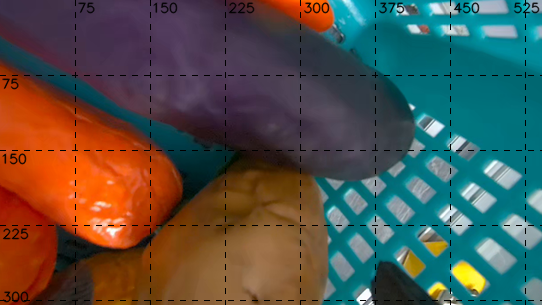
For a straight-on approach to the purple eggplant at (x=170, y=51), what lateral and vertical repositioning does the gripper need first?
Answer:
left by 0.013 m; up by 0.067 m
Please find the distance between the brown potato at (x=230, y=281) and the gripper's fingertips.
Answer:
0.024 m
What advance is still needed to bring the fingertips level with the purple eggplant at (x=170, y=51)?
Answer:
0.008 m
